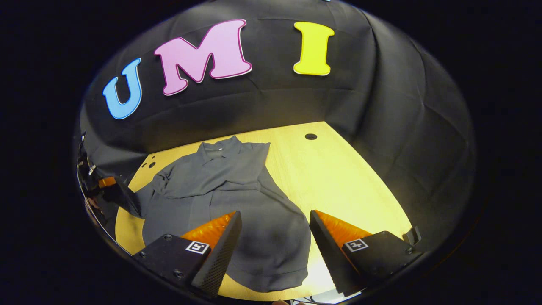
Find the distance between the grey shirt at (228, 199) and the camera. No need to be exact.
The depth is 0.34 m.
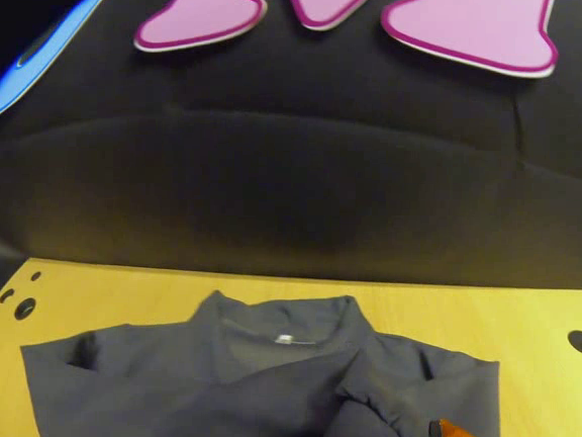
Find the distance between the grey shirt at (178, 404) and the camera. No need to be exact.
The depth is 0.24 m.
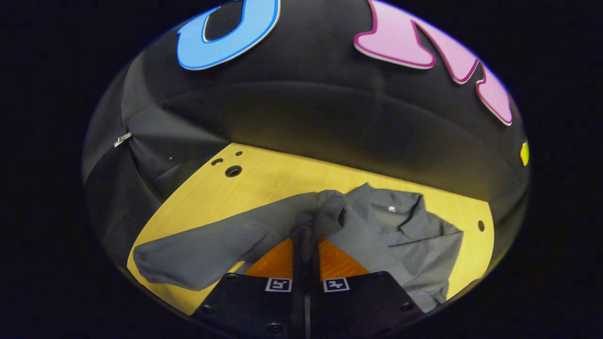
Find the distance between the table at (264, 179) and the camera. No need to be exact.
The depth is 0.39 m.
